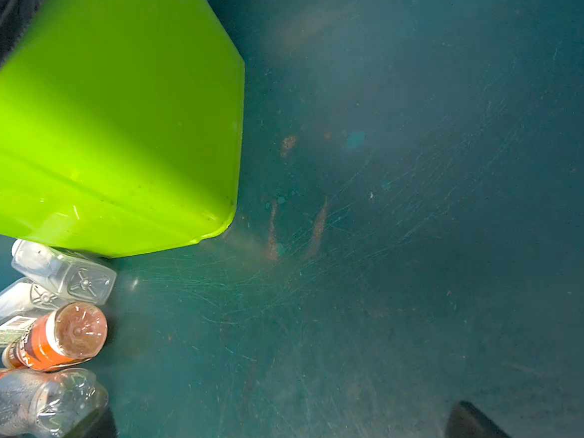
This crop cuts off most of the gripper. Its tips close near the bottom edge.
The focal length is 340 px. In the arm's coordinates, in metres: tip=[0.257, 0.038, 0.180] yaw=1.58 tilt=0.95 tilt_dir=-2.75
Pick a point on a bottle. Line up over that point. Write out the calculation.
Bottle: at (36, 404)
Going straight down, the gripper lands at: (381, 395)
Gap right in the image ≈ -0.311 m
Gap up in the image ≈ -0.008 m
Image right, in the arm's axes = (cos(yaw), sin(yaw)) = (cos(1.58), sin(1.58)) = (-0.009, 1.000)
Image up, in the arm's axes = (-sin(yaw), cos(yaw)) = (-1.000, -0.009)
Move = gap right × image right + gap up × image up = -0.311 × (-0.009, 1.000) + (-0.008) × (-1.000, -0.009) = (0.011, -0.311) m
New position = tip + move = (0.257, 0.038) + (0.011, -0.311) = (0.268, -0.273) m
Distance to move = √(0.011² + (-0.311)²) = 0.311 m
Lined up before the move (within 0.02 m)? 0.311 ≥ 0.02, so no
